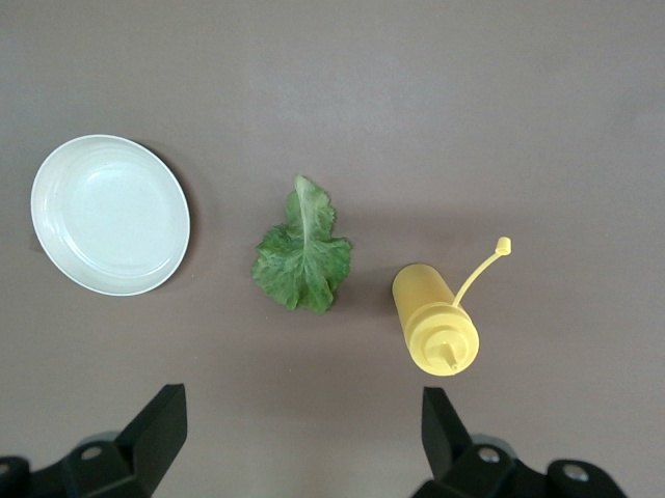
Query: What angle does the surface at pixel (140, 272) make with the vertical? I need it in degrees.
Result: 68 deg.
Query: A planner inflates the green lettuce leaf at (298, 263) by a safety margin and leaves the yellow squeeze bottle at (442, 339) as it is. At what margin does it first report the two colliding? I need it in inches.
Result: 2.2 inches.
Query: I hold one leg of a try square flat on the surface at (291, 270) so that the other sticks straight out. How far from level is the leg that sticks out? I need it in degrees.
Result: 80 deg.
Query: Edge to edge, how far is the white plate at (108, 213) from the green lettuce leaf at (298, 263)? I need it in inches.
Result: 3.3 inches.
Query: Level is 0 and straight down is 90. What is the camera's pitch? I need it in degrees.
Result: 76 deg.
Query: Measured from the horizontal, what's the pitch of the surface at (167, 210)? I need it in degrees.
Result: 8 deg.
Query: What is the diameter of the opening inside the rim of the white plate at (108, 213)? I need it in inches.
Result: 7.4 inches.
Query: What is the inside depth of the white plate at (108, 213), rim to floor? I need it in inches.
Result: 0.7 inches.
